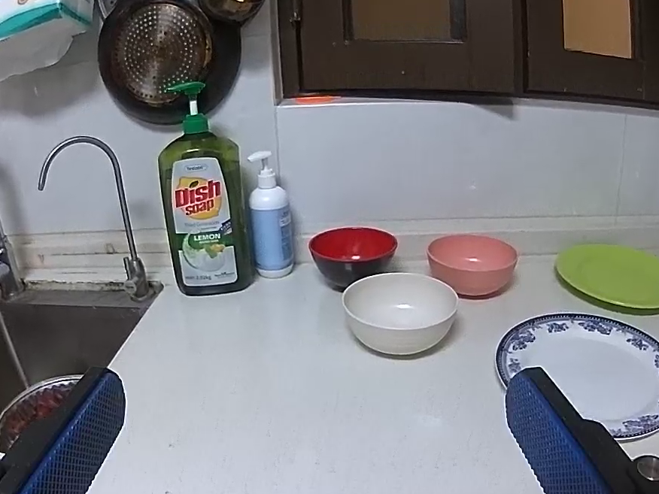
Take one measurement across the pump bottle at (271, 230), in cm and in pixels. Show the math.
Physical size ≈ 18.4 cm
Opposite edges: (264, 152), (276, 277)
Size in the image = √((276 − 264)² + (277 − 152)²) = 126 px
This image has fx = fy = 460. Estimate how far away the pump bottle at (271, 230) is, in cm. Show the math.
Depth = focal length × physical size ÷ size in the image = 460 × 18.4 ÷ 126 = 67.2 cm
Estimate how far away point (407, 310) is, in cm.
54.4
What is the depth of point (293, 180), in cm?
70.2
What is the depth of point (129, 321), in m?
0.656
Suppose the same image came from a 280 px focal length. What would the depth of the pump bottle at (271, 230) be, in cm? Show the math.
Depth = focal length × physical size ÷ size in the image = 280 × 18.4 ÷ 126 = 40.9 cm
